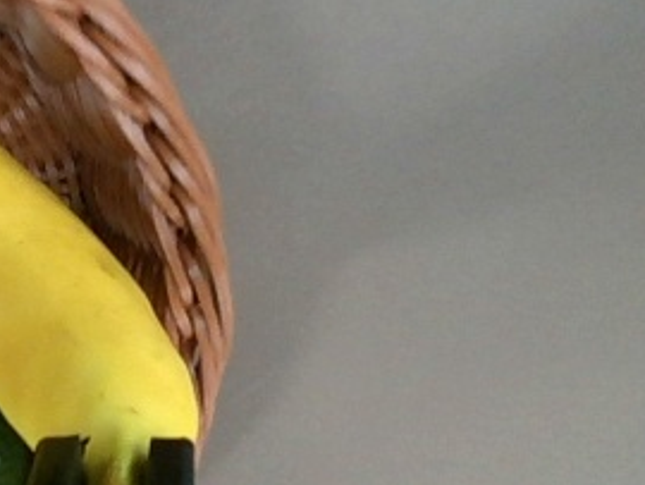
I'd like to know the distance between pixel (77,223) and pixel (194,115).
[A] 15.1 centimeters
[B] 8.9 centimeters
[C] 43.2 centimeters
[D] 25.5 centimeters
B
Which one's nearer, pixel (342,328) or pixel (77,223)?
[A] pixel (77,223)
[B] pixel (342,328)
A
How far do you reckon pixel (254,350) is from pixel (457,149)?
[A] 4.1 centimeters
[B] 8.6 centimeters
B
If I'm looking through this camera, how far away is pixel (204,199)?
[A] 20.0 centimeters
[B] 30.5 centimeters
A
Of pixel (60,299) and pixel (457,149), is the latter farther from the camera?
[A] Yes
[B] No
A
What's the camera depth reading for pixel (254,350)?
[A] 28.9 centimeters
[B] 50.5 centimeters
A
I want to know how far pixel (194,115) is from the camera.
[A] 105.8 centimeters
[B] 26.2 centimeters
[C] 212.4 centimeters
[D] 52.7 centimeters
B
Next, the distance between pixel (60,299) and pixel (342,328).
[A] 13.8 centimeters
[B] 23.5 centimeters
A
